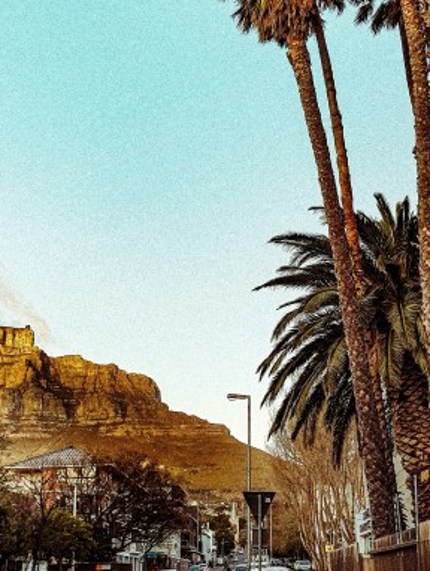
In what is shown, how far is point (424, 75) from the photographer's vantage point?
1640cm

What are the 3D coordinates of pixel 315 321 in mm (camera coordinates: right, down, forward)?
(2769, 985, 21751)

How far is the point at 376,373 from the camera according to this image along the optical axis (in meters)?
20.2

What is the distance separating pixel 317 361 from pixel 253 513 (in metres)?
7.87

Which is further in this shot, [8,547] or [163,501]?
[163,501]

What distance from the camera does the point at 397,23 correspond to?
2168 centimetres

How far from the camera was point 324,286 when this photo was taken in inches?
861

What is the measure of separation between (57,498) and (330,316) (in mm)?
45687

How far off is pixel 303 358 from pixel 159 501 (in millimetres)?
48892

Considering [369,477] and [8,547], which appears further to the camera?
[8,547]

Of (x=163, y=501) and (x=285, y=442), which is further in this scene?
(x=163, y=501)

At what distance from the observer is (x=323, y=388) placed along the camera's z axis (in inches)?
896

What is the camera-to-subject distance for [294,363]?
871 inches

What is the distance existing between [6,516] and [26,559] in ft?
25.6

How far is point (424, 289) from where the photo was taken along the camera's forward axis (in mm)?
14914

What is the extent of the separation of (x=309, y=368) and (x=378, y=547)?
978 centimetres

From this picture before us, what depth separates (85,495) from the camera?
6442cm

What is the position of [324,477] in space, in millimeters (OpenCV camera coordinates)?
(6253, 10964, 45067)

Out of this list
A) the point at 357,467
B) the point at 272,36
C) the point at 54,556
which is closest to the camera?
the point at 272,36

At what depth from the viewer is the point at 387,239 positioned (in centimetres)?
2151

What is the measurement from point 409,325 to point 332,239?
11.8ft

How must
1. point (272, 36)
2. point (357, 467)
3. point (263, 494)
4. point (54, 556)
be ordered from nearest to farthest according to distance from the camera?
1. point (263, 494)
2. point (272, 36)
3. point (357, 467)
4. point (54, 556)

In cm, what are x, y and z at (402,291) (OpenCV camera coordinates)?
(480, 15, 2025)
